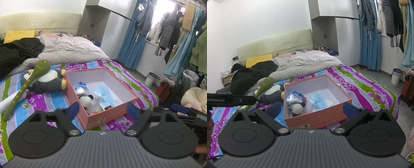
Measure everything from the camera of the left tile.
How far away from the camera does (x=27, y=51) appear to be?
1.914ft

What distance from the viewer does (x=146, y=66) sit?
2.33 m

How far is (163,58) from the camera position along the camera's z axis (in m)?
1.91

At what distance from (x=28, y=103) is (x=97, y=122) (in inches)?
15.51

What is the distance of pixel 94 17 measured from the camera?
1964mm

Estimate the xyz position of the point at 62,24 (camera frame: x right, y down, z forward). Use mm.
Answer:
(-844, -1170, 1634)

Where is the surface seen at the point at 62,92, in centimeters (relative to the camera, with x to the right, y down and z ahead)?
(-25.0, 6.8, 55.8)

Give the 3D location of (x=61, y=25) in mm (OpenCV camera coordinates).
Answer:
(-864, -1163, 1627)

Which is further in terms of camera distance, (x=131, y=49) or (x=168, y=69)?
(x=131, y=49)

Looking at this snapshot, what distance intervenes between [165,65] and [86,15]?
7.075 feet

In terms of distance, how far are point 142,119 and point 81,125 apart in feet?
1.29

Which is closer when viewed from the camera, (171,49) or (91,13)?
(171,49)

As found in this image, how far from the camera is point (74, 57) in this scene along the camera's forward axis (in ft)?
2.77

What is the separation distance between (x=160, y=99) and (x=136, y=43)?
1428 millimetres

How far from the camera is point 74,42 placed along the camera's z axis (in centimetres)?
123.0

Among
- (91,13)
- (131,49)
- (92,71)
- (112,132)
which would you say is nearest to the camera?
(112,132)

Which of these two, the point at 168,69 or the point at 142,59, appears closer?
the point at 168,69

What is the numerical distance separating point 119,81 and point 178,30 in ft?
3.66

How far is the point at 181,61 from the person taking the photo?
3.099 ft

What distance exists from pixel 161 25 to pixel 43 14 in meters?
2.16

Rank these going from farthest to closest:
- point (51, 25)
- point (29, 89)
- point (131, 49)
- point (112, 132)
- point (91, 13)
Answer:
point (131, 49) → point (91, 13) → point (51, 25) → point (29, 89) → point (112, 132)

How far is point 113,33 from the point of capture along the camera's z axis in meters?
2.09

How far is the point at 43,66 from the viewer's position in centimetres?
47.8
